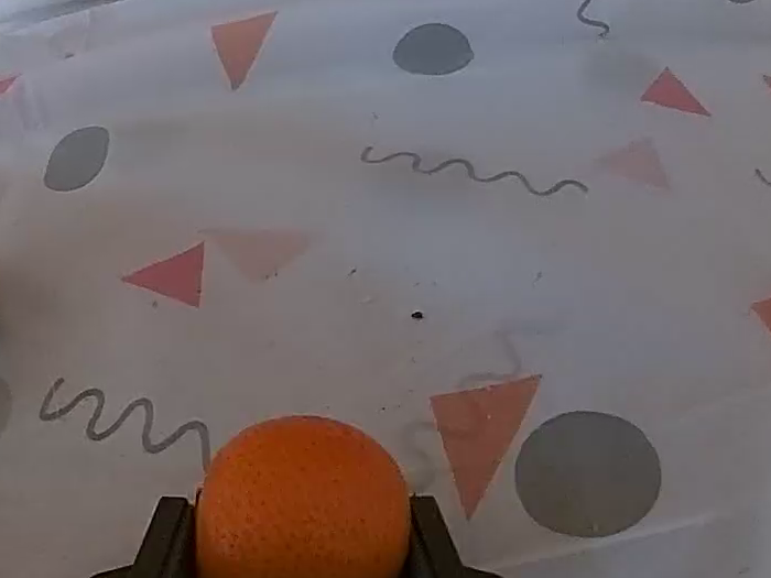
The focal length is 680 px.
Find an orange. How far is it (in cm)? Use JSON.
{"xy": [302, 525], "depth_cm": 9.5}
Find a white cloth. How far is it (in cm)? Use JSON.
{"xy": [696, 272], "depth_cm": 15.1}
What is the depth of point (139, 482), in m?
0.143
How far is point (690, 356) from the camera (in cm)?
13.6
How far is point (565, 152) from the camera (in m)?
0.191
